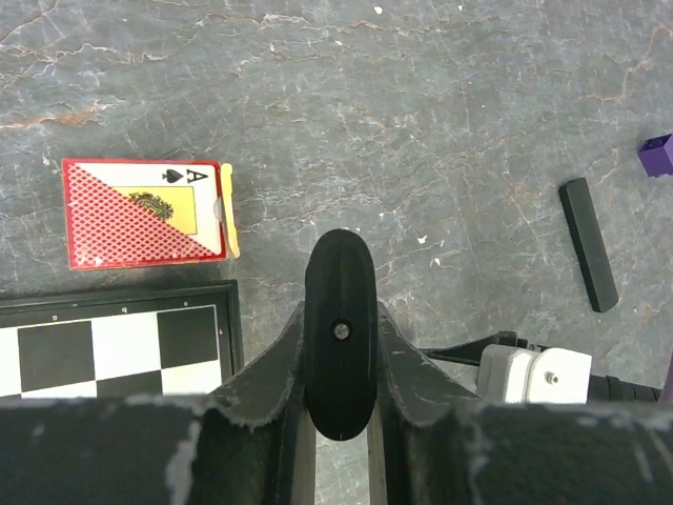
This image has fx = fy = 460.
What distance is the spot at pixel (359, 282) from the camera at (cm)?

~9 cm

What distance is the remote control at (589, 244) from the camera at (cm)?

~49 cm

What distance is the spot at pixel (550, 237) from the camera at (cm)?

~48 cm

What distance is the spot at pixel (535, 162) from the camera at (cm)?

~47 cm

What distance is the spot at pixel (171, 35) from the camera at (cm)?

~31 cm

